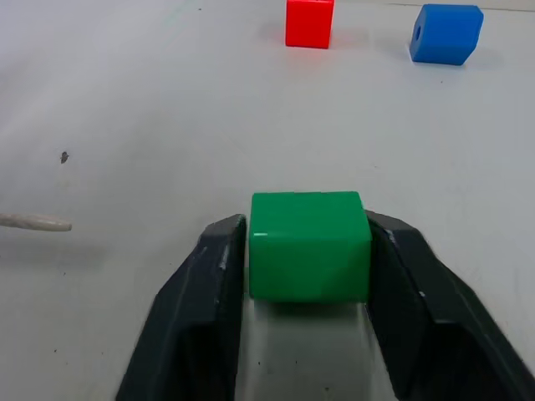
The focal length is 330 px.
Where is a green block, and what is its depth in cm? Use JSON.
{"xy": [309, 250], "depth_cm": 7.9}
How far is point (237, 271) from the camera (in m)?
0.082
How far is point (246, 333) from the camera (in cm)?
9.2
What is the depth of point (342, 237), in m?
0.077
